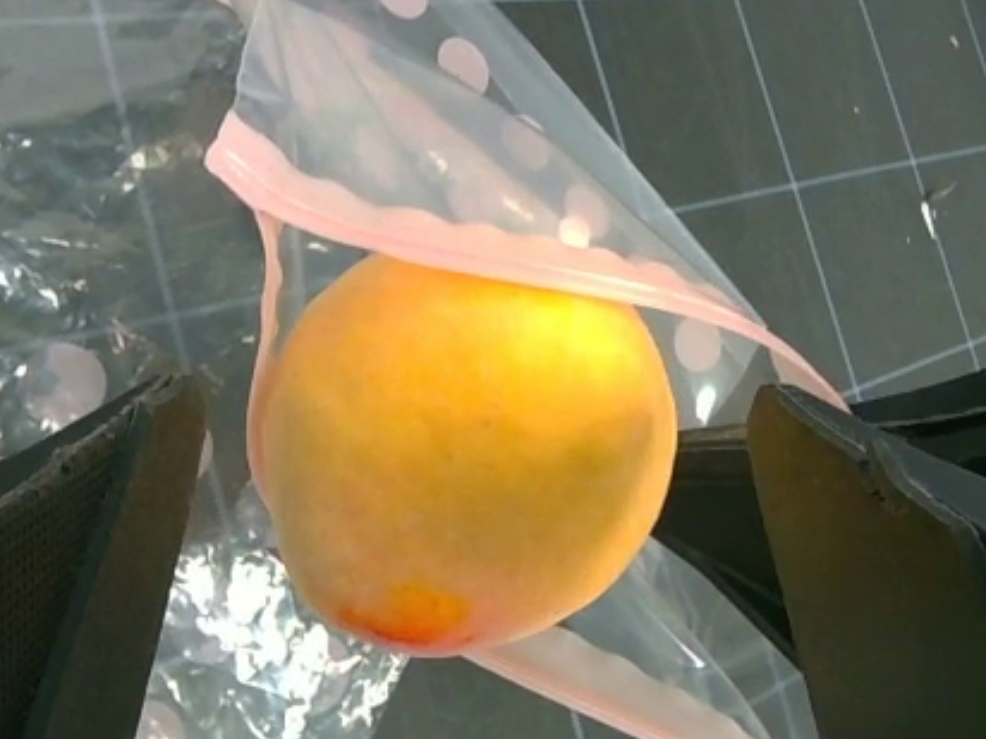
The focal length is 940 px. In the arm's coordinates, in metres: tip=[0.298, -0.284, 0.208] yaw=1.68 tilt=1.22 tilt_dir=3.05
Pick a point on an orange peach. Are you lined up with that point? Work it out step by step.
Orange peach: at (460, 443)
Where the gripper would land if it went straight down: (475, 407)
Gap right in the picture ≈ -0.002 m
Gap up in the picture ≈ -0.006 m
Picture right, in the arm's axes = (cos(yaw), sin(yaw)) = (cos(1.68), sin(1.68)) = (-0.109, 0.994)
Picture up, in the arm's axes = (-sin(yaw), cos(yaw)) = (-0.994, -0.109)
Move = gap right × picture right + gap up × picture up = -0.002 × (-0.109, 0.994) + (-0.006) × (-0.994, -0.109) = (0.006, -0.001) m
Target = tip + move = (0.298, -0.284) + (0.006, -0.001) = (0.304, -0.285) m
Distance to move = √(0.006² + (-0.001)²) = 0.006 m
Lined up (within 0.02 m)? 0.006 < 0.02, so yes
